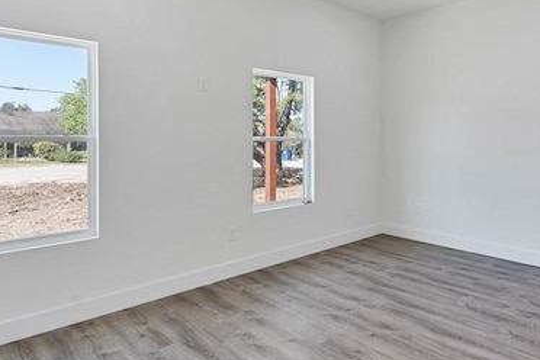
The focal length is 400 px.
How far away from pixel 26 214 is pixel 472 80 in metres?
4.70

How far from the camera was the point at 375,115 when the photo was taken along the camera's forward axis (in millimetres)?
5551

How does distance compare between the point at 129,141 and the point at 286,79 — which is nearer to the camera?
the point at 129,141

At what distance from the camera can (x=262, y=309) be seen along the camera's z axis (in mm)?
3332

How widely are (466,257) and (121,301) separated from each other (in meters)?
3.64

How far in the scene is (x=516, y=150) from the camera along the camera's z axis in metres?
4.23

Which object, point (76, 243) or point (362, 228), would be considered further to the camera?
point (362, 228)

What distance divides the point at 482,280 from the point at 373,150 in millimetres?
2381

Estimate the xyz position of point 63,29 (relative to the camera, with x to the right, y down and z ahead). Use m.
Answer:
(-1.51, -1.13, 3.07)

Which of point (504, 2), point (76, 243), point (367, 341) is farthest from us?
point (504, 2)

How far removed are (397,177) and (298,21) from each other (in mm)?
2547

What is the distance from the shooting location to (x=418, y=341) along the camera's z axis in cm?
269

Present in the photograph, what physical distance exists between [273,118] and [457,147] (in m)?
2.34

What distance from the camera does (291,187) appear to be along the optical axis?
15.8 feet

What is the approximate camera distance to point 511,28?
414cm

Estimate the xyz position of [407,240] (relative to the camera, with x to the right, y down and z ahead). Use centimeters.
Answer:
(190, 82, 532)

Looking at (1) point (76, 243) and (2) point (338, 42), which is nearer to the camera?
(1) point (76, 243)

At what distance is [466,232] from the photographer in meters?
4.75

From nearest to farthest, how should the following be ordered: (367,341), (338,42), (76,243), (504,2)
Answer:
1. (367,341)
2. (76,243)
3. (504,2)
4. (338,42)

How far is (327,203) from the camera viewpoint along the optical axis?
5033 mm

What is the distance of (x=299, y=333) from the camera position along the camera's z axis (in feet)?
9.55

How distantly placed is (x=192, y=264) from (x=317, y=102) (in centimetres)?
238

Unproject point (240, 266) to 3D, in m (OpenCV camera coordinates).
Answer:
(-0.27, 0.87, 4.18)
